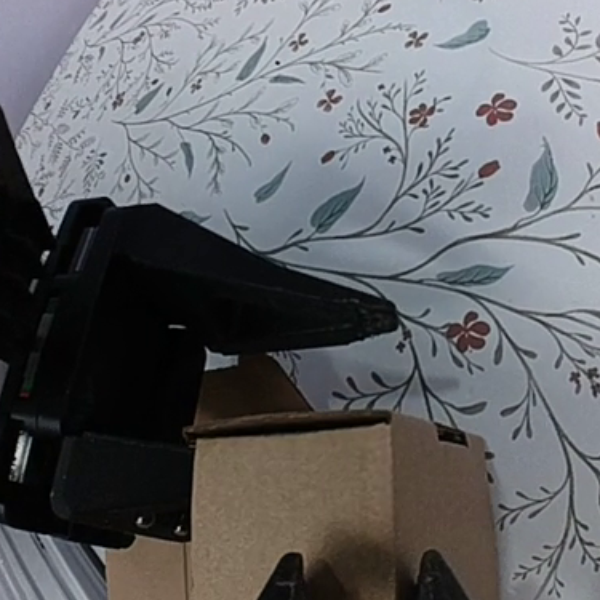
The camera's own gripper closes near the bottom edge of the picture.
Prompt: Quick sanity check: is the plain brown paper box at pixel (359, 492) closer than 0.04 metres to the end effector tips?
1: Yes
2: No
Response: 1

